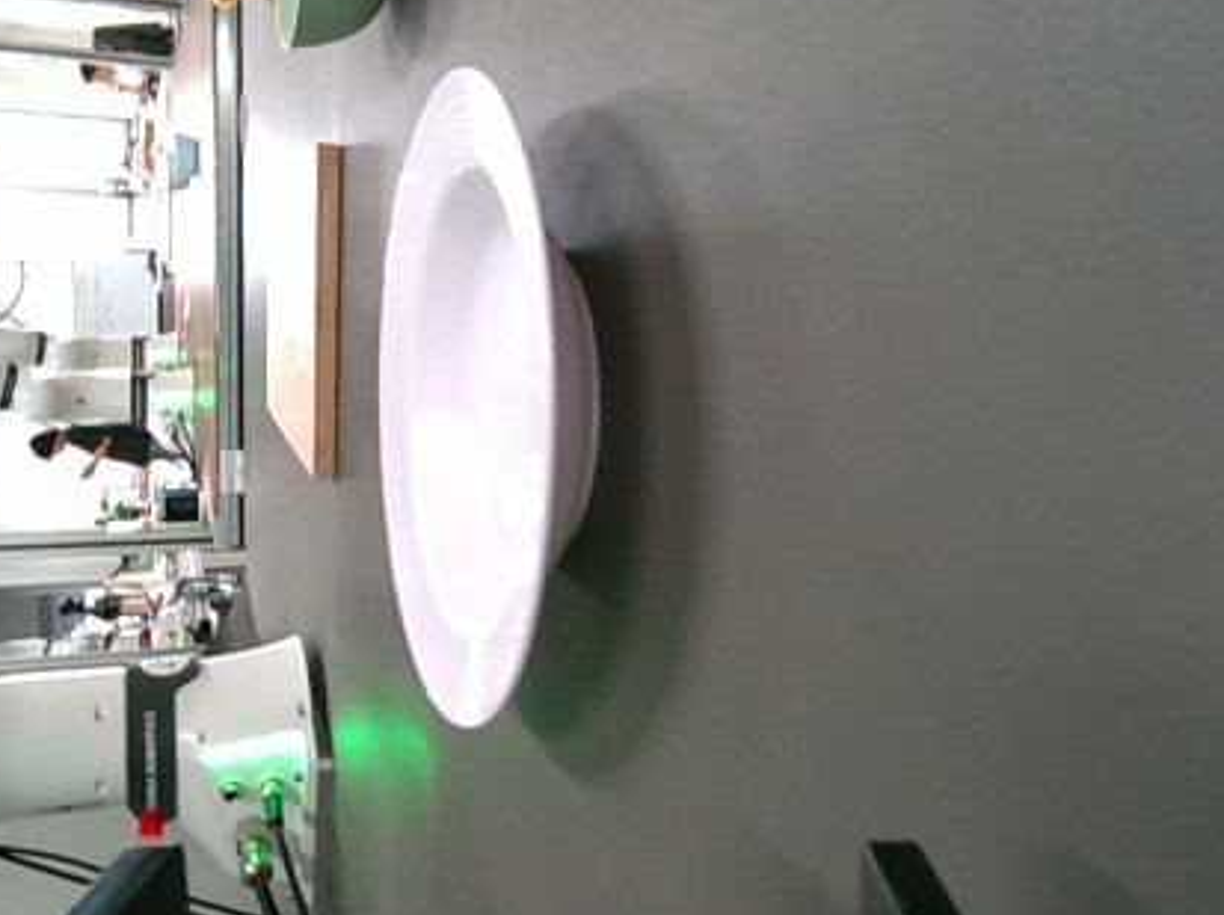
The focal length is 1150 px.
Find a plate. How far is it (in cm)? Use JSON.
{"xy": [484, 398], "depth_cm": 42.6}
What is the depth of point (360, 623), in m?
0.745
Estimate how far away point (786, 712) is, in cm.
25.5
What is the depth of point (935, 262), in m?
0.205
